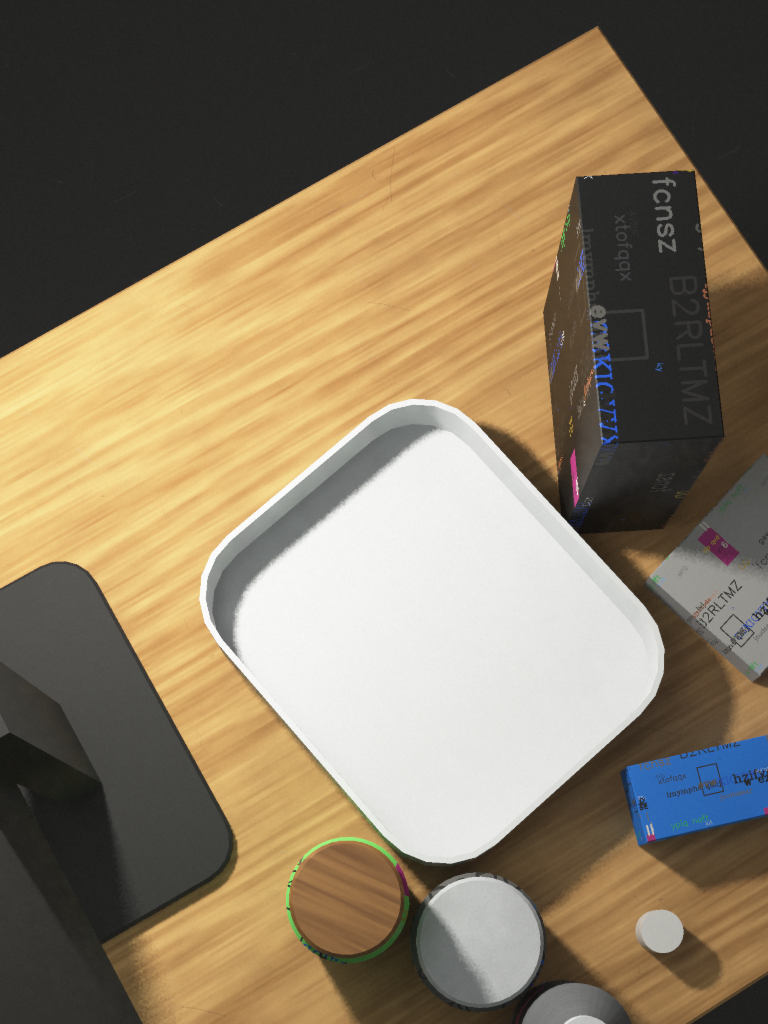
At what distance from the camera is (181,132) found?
7.186 feet

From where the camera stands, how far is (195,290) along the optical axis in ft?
3.81

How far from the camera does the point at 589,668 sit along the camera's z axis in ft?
3.61

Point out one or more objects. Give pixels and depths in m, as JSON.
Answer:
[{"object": "box", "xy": [725, 574], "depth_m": 1.089}, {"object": "tray", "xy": [431, 631], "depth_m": 1.106}]

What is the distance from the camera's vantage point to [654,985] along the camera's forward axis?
106.0 centimetres

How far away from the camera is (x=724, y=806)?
1047mm

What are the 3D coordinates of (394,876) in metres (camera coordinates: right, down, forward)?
(0.005, 0.188, 0.928)

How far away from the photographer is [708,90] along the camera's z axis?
220.1 centimetres

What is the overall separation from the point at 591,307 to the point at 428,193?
0.28 metres

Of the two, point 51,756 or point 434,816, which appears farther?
point 434,816

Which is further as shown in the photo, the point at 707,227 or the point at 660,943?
the point at 707,227

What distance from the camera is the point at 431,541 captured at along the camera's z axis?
3.673 feet

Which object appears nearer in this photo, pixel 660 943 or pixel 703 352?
pixel 703 352

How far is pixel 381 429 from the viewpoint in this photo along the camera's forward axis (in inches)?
44.24

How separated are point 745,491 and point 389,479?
0.22 m

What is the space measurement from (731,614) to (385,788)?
0.23 metres

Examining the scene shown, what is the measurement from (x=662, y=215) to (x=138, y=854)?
480 millimetres

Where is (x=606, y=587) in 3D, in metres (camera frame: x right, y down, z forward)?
(0.136, 0.046, 1.096)
